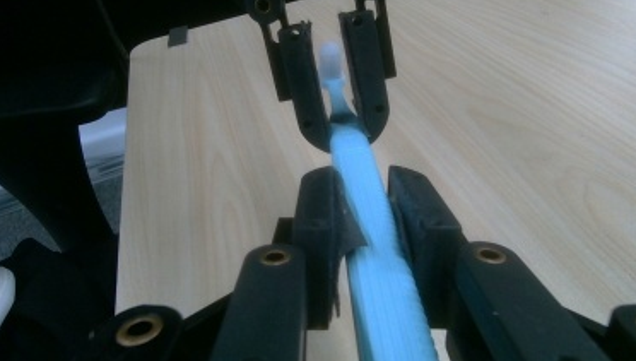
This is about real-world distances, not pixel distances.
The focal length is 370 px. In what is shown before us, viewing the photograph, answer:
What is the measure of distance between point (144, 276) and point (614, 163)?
26.8 cm

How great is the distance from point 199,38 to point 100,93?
121 mm

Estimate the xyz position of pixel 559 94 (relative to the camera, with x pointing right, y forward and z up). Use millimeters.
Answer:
(171, 255, 60)

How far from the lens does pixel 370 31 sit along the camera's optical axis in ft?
0.35

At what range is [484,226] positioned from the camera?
0.19 m

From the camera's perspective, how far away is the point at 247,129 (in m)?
0.28

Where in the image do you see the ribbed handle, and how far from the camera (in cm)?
[380, 257], 7.0 cm

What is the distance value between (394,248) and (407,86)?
0.784 ft

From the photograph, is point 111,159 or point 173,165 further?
point 111,159

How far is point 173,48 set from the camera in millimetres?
391

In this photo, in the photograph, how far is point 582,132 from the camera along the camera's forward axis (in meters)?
0.23

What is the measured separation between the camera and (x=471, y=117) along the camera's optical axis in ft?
0.82

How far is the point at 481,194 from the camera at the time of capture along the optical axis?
0.673 feet

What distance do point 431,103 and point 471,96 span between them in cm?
2.9

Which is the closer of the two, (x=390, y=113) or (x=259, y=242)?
(x=259, y=242)

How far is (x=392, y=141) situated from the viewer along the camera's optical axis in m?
0.25

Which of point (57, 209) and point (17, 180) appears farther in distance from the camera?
point (57, 209)

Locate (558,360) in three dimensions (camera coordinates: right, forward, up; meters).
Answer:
(0.030, 0.046, -0.023)
